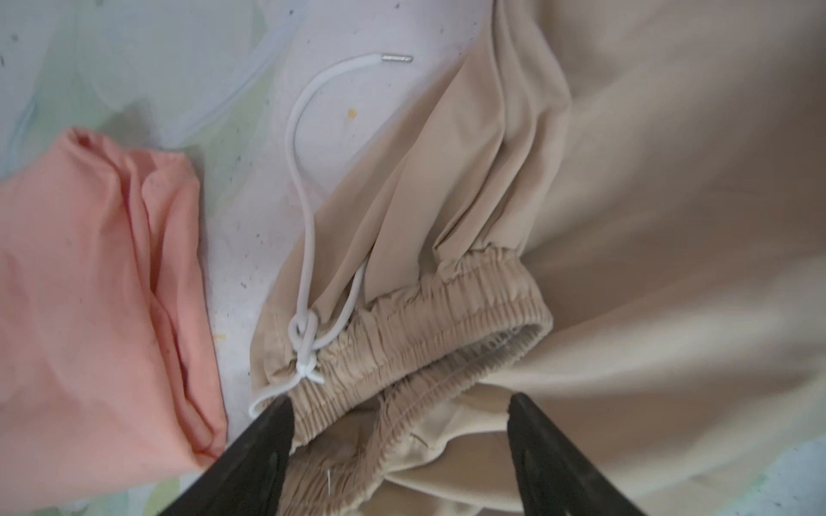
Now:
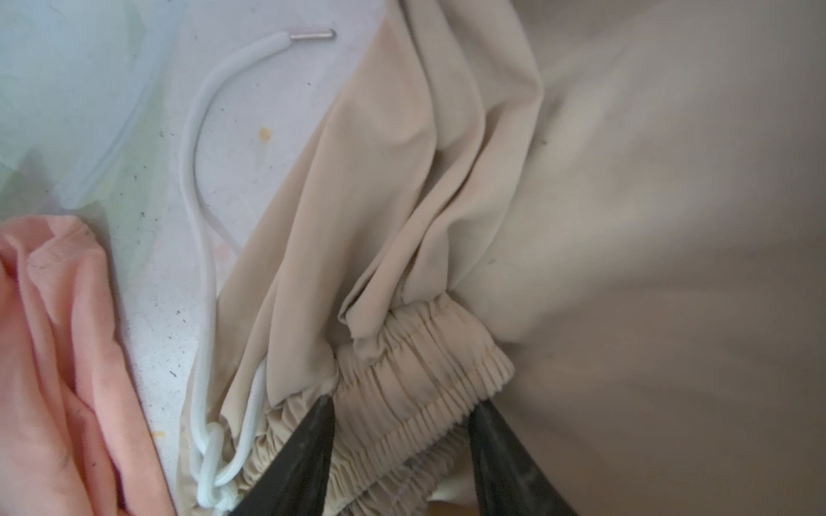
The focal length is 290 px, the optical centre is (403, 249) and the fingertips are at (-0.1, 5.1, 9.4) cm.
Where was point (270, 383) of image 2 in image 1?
[367, 283]
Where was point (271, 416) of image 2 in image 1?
[363, 308]
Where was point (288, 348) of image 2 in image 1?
[392, 255]
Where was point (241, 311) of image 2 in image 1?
[334, 230]
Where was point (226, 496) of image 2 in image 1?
[311, 362]
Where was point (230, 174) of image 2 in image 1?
[321, 137]
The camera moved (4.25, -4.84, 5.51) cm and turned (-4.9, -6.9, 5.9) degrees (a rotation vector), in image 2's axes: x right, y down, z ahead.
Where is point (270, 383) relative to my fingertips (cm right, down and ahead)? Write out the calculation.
In image 1: (367, 283)
Lens distortion: small
With the camera's turn undone = (367, 283) rotated by (4.9, 6.9, -5.9) degrees = (405, 260)
Parallax in x = 405 - 270 = 135 px
Pixels from centre = 405 - 403 = 2 px
Depth = (focal length * move right - pixels from centre * move ahead) / parallax = (290 * 4.25 - 2 * 5.51) / 135 = (1232.5 - 11.02) / 135 = 1221.48 / 135 = 9.0 cm
Right of the camera ~ -4.1 cm
Down from the camera ~ 3.9 cm
From the fingertips = (right, down, depth) - fingertips = (-4.1, 3.9, 9.0) - (-0.1, 5.1, 9.4) = (-4.0, -1.2, -0.4) cm
Would closing now pinch that exact spot? maybe
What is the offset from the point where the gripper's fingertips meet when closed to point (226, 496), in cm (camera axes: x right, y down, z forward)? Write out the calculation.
In image 1: (311, 362)
Lens distortion: small
With the camera's turn undone = (311, 362) rotated by (4.9, 6.9, -5.9) degrees = (360, 338)
Parallax in y = 338 - 496 = -158 px
Pixels from centre = 338 - 249 = 89 px
Depth = (focal length * move down - pixels from centre * move ahead) / parallax = (290 * (-4.84) - 89 * 5.51) / (-158) = (-1403.6 - 490.39) / (-158) = -1893.99 / (-158) = 12.0 cm
Right of the camera ~ -7.3 cm
Down from the camera ~ 9.6 cm
From the fingertips = (right, down, depth) - fingertips = (-7.3, 9.6, 12.0) - (-0.1, 5.1, 9.4) = (-7.2, 4.5, 2.6) cm
Would closing now pinch that exact spot? no
